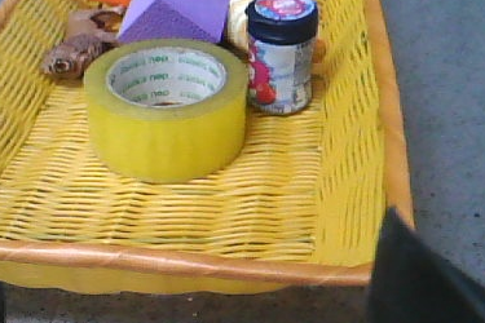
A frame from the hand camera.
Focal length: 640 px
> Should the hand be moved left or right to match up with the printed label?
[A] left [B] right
B
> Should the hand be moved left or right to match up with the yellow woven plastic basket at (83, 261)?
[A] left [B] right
A
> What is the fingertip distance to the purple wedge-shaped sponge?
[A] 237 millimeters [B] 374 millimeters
B
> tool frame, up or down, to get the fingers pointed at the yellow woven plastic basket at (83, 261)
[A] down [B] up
A
